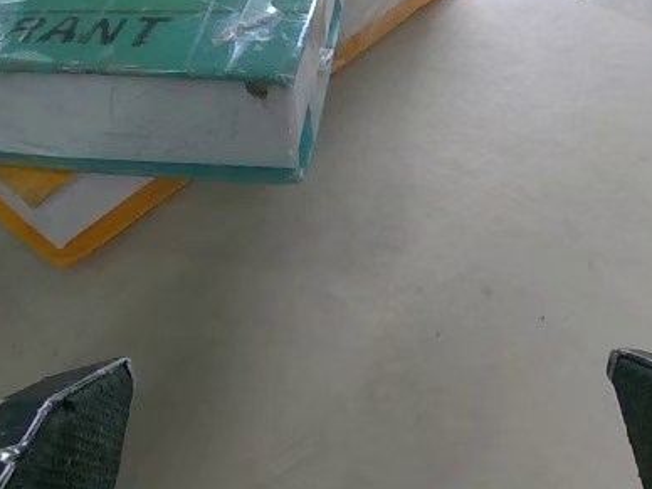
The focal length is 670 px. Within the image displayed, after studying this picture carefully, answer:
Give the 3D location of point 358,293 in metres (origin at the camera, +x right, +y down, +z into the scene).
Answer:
(0.009, 0.013, 0.179)

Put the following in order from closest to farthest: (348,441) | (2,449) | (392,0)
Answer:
(2,449) < (348,441) < (392,0)

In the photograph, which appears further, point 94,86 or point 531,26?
point 531,26

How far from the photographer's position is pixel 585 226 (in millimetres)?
196

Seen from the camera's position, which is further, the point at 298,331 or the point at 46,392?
the point at 298,331

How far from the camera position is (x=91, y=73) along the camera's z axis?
0.151 metres

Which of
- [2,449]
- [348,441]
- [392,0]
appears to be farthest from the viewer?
[392,0]

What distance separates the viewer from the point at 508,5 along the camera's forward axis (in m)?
0.270

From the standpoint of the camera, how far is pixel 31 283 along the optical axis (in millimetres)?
182

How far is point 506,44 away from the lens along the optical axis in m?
0.254

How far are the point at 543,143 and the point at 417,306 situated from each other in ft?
0.259

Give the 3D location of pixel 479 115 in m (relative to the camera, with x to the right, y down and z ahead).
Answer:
(0.051, -0.043, 0.227)

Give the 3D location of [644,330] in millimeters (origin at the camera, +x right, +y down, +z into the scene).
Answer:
(83, 22, 172)

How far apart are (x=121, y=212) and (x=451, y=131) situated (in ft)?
0.354

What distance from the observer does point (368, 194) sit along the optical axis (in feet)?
0.665

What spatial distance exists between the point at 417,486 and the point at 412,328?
0.043m

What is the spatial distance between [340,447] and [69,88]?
104 mm

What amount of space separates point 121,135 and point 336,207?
0.067 meters

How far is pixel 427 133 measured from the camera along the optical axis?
22.1cm

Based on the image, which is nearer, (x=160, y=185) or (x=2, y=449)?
(x=2, y=449)

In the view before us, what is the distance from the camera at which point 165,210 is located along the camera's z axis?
0.198 meters

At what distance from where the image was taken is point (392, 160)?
21.2 centimetres

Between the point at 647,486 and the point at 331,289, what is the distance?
0.103m
